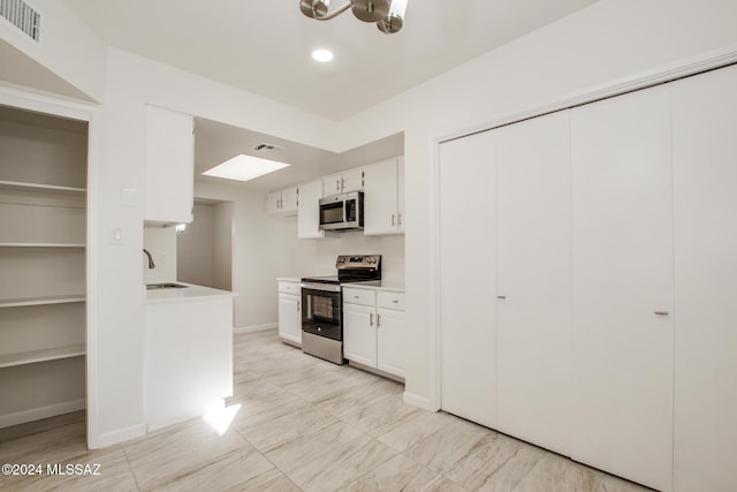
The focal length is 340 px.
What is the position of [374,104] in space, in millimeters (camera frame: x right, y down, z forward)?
(58, -1291, 3115)

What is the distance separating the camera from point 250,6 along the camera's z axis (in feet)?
6.26

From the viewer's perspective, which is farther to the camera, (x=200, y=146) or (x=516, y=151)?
(x=200, y=146)

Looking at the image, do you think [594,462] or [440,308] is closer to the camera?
[594,462]

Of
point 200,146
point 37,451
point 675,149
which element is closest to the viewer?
point 675,149

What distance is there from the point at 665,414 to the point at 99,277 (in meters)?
3.27

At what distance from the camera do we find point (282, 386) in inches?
124

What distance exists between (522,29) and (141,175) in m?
2.66

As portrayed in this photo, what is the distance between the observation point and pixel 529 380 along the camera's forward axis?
2168 mm

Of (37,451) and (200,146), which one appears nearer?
(37,451)

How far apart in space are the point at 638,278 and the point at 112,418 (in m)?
3.22

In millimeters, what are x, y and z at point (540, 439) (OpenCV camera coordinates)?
(1068, 1200, 2119)

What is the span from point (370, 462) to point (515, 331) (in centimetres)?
121

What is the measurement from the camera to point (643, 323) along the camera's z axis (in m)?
1.76

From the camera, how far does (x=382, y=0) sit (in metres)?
1.19

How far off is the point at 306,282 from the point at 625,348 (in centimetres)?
321

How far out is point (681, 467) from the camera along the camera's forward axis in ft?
5.40

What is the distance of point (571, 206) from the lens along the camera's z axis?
201 cm

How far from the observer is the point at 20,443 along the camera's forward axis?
2.20m

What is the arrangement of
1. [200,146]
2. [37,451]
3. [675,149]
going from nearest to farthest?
[675,149] < [37,451] < [200,146]

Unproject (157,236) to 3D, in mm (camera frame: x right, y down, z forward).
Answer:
(-2467, -108, 3990)

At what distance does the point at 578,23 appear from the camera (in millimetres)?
1949

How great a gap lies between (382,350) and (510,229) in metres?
1.73
